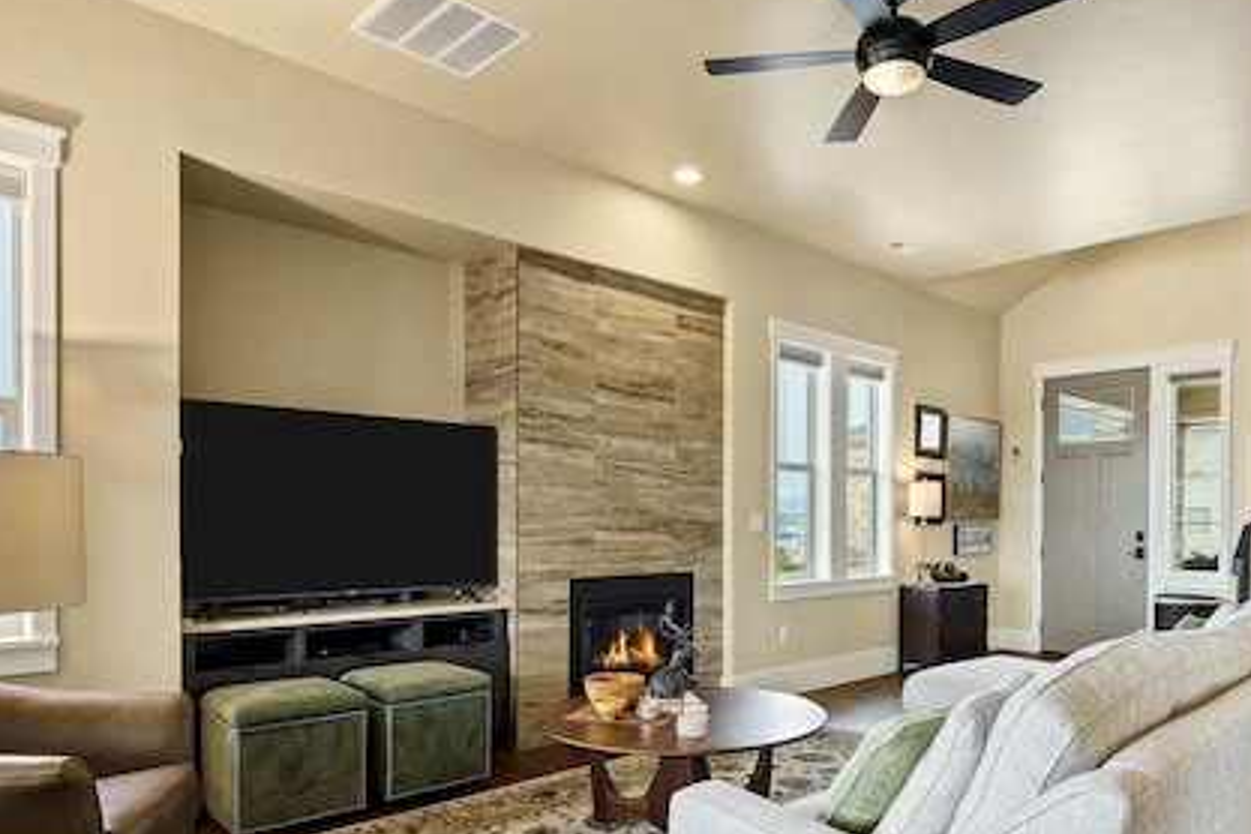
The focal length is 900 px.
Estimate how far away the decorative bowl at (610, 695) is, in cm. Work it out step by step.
Edges: (584, 692), (643, 692)
True size ≈ 21.0 cm
Size in the image = 643 − 584 = 59 px
Distance from the camera = focal length × true size / size in the image = 900 × 21.0 / 59 = 320.3 cm
